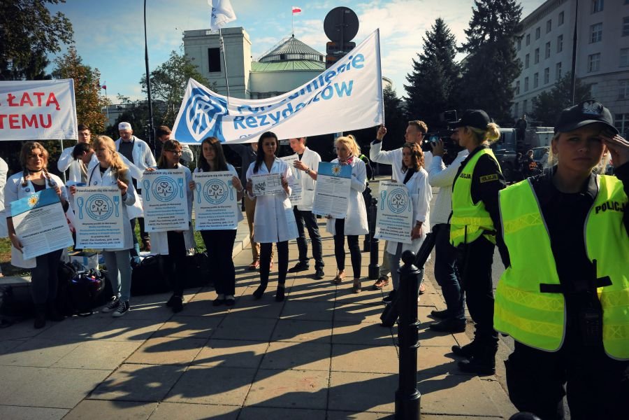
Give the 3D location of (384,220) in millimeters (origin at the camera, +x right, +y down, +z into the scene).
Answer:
(826, 129, 5199)

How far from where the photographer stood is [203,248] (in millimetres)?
8320

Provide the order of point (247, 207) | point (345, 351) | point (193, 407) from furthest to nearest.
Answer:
point (247, 207) > point (345, 351) > point (193, 407)

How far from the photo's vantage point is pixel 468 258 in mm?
3654

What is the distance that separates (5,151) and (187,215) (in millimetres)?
27165

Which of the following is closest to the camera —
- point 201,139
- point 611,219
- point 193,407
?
point 611,219

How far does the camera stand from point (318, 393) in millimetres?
3391

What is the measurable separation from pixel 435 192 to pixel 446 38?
36716 millimetres

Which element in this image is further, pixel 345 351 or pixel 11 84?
pixel 11 84

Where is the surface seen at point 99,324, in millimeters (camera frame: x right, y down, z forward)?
(-2375, 1263, 4840)

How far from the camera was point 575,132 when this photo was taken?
6.66 feet

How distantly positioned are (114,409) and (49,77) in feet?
116

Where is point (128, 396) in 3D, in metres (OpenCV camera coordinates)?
(-1.42, 1.43, 3.36)

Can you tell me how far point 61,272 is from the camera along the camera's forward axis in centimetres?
505

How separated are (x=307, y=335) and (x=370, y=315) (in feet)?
3.04

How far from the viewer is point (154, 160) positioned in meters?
7.46

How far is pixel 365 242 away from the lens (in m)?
7.96

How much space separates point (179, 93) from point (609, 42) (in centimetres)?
4768

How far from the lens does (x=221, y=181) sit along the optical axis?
17.4 ft

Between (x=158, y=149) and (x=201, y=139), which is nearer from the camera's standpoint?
(x=201, y=139)

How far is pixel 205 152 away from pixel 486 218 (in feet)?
10.8

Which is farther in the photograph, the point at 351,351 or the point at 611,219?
the point at 351,351

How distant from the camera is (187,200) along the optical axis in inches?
208
